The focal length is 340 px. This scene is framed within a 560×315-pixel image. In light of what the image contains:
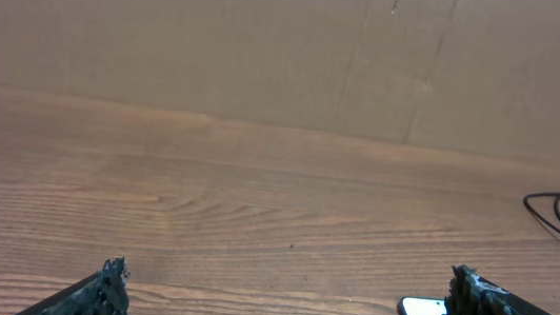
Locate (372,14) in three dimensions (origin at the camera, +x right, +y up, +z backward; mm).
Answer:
(150, 232, -555)

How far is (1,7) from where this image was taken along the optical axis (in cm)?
52.9

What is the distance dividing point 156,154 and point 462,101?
1.781 ft

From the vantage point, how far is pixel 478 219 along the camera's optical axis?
46.0cm

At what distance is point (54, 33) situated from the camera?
54.7 centimetres

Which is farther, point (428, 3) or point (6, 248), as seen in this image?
point (428, 3)

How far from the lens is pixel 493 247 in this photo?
16.21 inches

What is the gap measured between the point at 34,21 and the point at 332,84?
481 millimetres

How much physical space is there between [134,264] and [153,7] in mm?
407

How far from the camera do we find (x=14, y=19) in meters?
0.54

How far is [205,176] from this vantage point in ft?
1.45

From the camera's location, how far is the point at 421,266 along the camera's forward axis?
0.36 meters

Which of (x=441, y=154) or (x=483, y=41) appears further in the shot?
(x=441, y=154)

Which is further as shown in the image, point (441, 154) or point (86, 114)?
point (441, 154)

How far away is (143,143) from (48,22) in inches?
10.03

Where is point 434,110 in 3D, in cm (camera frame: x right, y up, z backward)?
(29.0, 8.9, -63.4)

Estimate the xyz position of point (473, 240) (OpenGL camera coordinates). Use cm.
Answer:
(24.2, -10.4, -41.6)

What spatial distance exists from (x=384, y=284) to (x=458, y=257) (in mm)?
116

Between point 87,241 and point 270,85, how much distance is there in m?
0.38

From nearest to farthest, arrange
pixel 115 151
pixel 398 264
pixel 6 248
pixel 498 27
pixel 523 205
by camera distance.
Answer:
1. pixel 6 248
2. pixel 398 264
3. pixel 115 151
4. pixel 523 205
5. pixel 498 27

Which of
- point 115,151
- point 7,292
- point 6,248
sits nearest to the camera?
point 7,292

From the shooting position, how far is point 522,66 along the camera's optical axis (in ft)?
1.98

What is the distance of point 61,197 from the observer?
1.196 ft
